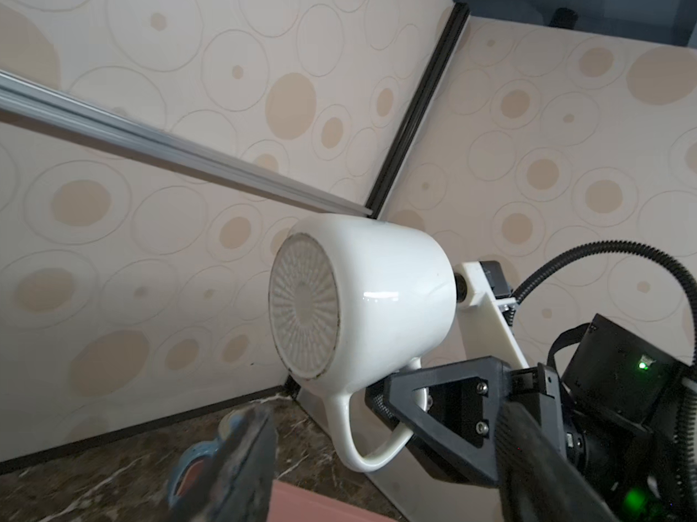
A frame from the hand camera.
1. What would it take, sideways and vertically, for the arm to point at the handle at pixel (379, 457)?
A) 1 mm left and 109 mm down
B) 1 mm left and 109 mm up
A
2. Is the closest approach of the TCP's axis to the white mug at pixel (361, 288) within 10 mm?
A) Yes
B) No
B
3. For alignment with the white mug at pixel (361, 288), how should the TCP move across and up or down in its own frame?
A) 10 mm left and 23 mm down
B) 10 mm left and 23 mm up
A
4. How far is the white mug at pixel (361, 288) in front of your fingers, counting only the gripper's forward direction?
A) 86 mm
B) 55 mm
A
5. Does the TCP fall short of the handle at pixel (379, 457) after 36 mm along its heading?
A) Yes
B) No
A
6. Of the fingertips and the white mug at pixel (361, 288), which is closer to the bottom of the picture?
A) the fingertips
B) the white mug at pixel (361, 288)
A
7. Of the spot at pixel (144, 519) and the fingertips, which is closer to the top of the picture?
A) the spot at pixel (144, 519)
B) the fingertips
B
